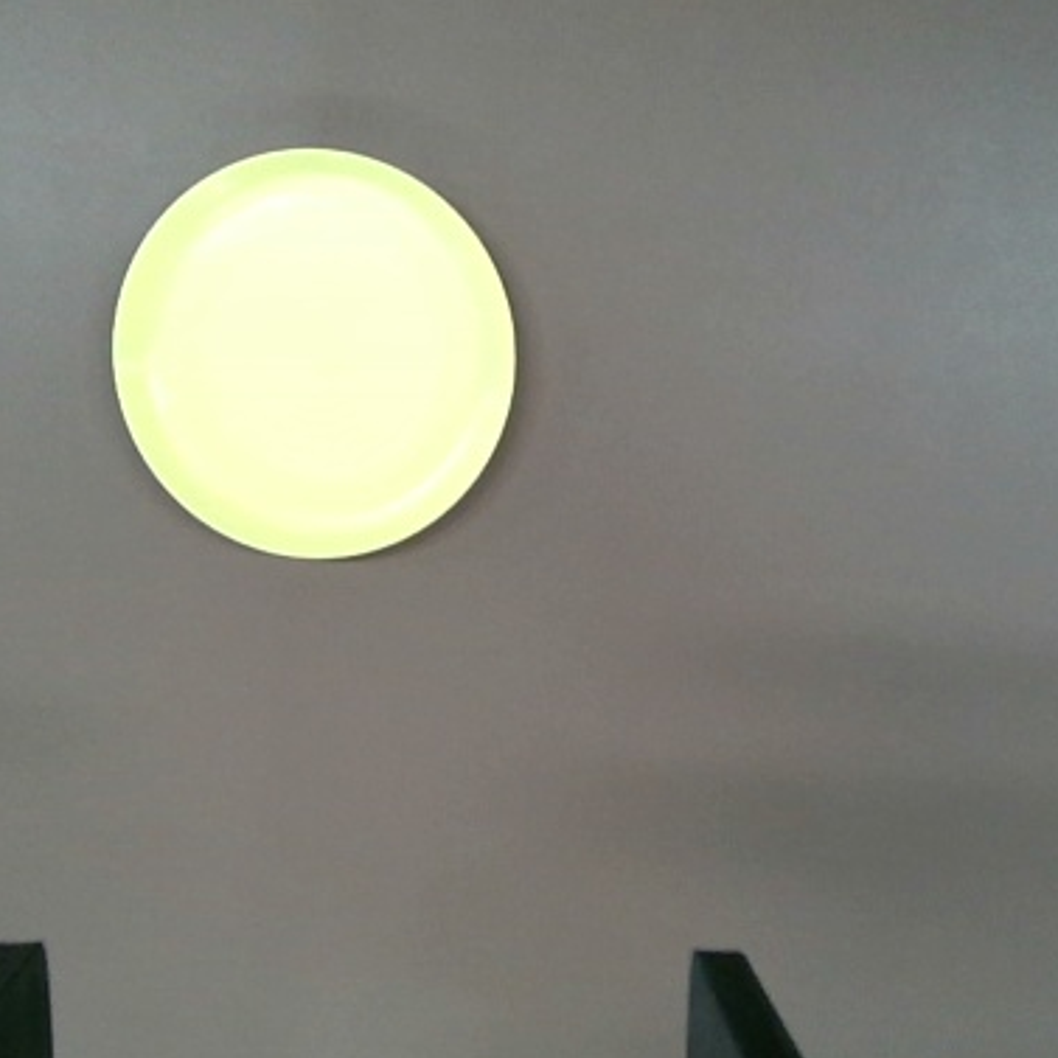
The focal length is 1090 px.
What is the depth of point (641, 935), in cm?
57.1
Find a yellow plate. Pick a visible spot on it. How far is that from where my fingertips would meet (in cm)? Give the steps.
Where the fingertips would meet: at (381, 978), depth ≈ 16.4 cm
Yellow plate: at (312, 312), depth ≈ 50.4 cm
Ahead = object depth - fingertip depth = 50.4 - 16.4 = 34.0 cm
Right of the fingertips ≈ -5.4 cm
Down from the fingertips ≈ -18.5 cm
Straight-line distance = √(ahead² + right² + down²) = √(34.0² + (-5.4)² + (-18.5)²) = 39.1 cm
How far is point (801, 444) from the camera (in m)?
0.517
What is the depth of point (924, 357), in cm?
50.8
